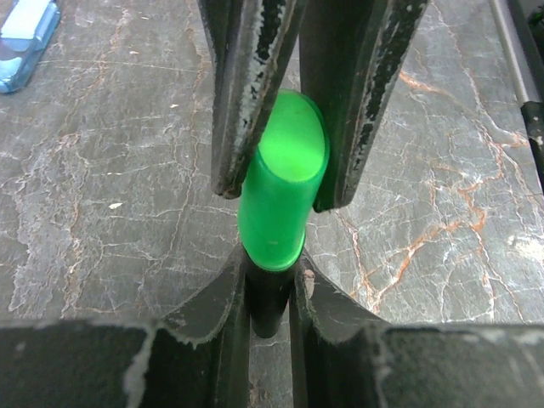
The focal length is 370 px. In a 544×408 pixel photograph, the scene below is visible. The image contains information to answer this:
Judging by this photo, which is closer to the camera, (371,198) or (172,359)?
(172,359)

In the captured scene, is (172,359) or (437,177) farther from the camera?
(437,177)

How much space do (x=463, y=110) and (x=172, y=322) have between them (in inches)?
9.12

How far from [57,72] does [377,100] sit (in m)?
0.232

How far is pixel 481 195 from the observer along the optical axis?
19.9cm

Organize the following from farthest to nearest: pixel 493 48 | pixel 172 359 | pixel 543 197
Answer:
pixel 493 48, pixel 543 197, pixel 172 359

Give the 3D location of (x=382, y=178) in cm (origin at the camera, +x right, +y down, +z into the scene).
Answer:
(6.1, -1.4, 20.1)

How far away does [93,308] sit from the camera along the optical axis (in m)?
0.154

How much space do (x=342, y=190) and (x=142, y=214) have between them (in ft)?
0.430

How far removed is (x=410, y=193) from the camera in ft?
0.645

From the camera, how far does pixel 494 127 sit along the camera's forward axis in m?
0.228

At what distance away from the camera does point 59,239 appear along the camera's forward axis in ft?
0.558

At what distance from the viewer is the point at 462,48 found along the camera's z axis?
27.0cm

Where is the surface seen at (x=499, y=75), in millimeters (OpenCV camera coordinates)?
(161, -91, 256)

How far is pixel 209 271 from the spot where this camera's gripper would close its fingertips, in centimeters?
3.5

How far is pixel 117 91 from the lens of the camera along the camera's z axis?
22.2cm

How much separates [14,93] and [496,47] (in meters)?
0.332

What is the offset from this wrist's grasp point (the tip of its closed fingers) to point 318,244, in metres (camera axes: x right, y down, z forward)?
(0.022, 0.000, 0.028)

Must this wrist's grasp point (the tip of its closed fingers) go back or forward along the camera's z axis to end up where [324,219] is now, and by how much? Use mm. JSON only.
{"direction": "forward", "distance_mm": 35}

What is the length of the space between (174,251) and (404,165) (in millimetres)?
132

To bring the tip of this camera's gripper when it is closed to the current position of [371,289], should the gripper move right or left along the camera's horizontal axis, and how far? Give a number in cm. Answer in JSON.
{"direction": "right", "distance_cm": 4.5}

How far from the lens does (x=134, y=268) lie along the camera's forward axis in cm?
16.5

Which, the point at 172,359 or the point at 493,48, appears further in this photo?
the point at 493,48

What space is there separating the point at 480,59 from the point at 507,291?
0.180 m

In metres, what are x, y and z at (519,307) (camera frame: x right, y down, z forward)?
(0.114, 0.048, 0.166)

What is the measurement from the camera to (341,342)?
4.2 cm

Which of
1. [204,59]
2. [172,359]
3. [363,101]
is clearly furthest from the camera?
[204,59]
